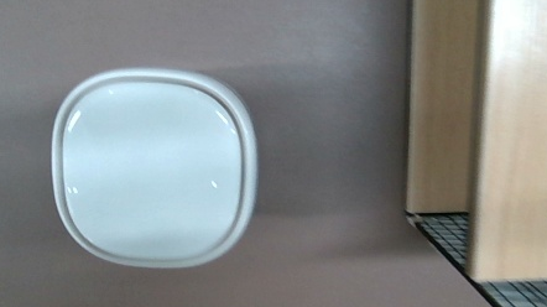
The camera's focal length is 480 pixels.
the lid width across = 12.9 cm
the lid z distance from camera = 30.0 cm
